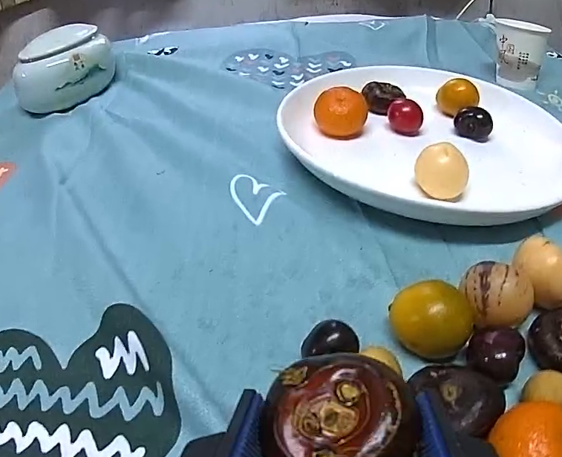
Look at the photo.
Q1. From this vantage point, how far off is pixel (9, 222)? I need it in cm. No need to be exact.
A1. about 32 cm

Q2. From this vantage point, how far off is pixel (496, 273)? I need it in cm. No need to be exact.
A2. about 21 cm

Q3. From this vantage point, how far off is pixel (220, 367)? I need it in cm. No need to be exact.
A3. about 22 cm

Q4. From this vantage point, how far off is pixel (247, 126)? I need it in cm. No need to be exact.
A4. about 41 cm

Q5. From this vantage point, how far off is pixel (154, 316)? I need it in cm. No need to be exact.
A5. about 24 cm

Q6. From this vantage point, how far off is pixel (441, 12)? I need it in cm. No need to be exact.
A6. about 115 cm

